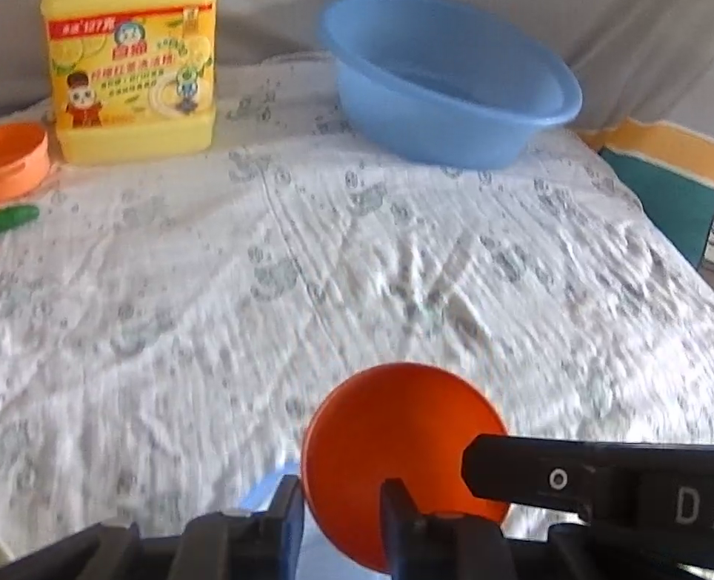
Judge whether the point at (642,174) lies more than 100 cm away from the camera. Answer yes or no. No.
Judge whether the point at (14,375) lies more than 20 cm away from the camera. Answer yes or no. Yes.
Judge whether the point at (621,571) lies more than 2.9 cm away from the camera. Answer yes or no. Yes.
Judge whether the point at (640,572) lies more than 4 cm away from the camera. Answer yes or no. Yes.
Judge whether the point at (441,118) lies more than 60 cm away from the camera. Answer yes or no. No.
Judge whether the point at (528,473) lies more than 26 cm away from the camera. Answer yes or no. No.
